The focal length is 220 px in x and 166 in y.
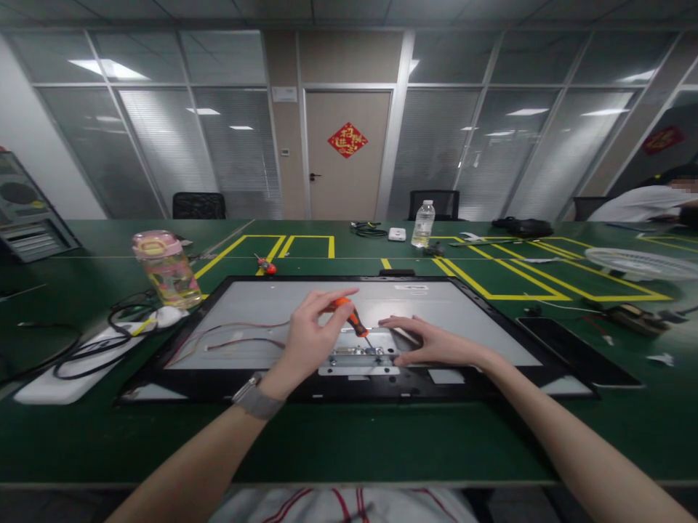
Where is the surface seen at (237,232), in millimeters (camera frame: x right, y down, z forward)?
(-540, -190, 1028)

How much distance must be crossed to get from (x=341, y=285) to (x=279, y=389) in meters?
0.370

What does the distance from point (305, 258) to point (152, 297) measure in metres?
0.427

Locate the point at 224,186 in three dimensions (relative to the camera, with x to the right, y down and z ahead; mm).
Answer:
(-3817, -3037, 6363)

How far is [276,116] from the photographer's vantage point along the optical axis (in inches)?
91.92

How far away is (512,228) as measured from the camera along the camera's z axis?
3.584 feet

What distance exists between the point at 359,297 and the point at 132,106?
12.207 feet

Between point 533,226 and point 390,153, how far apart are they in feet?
7.544

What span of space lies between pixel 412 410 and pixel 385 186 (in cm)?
320.6

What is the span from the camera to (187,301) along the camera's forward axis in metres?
0.464

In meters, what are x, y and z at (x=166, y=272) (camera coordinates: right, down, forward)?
(-0.351, 0.027, 0.401)

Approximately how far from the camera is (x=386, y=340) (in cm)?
37.6

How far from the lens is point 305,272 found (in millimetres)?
643

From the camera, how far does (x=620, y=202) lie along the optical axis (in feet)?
5.667

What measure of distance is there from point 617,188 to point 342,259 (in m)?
6.036

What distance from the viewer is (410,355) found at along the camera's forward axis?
34.5 cm

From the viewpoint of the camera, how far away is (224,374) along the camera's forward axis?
312 millimetres

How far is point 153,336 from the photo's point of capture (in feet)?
1.231
